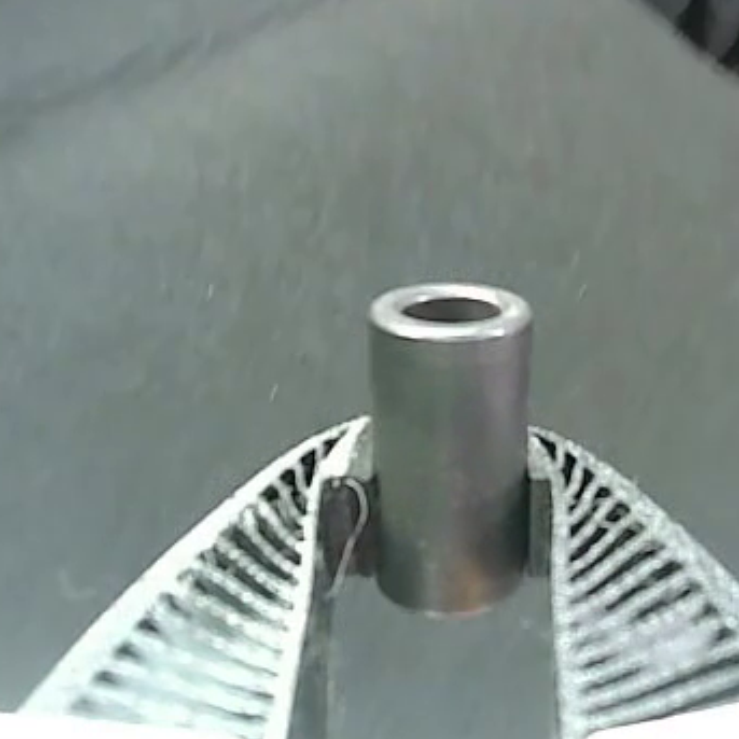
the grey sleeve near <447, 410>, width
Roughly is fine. 2 cm
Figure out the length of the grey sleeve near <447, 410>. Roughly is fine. 4 cm
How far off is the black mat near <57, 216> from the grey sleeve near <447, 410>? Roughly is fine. 19 cm
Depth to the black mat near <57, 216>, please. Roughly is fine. 27 cm
